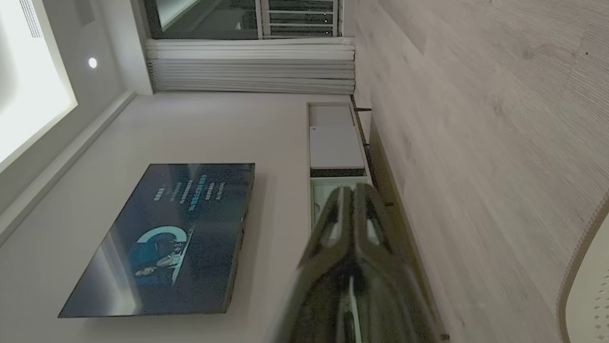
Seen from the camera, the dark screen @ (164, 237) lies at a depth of 2138 mm.
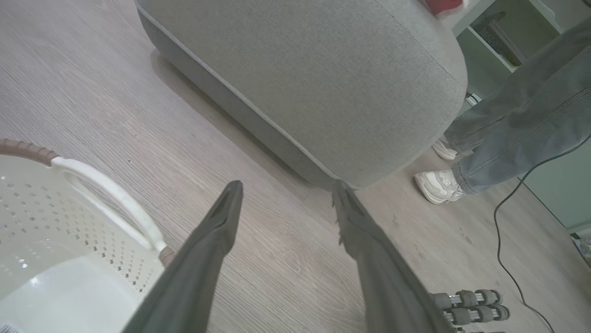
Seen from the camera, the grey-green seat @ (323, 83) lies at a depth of 326 mm.
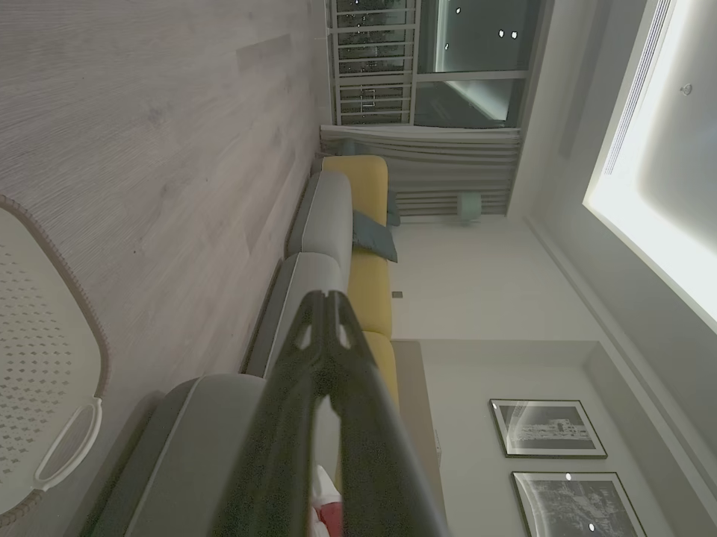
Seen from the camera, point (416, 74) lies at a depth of 4064 mm.
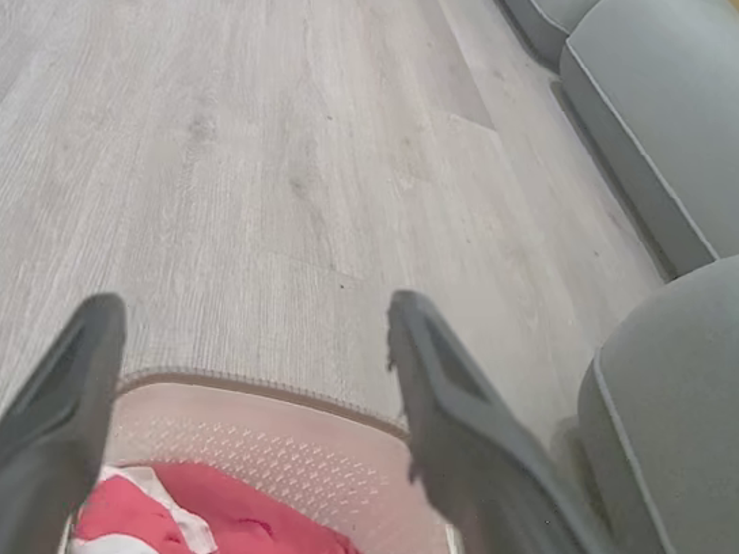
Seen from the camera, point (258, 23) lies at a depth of 1338 mm.
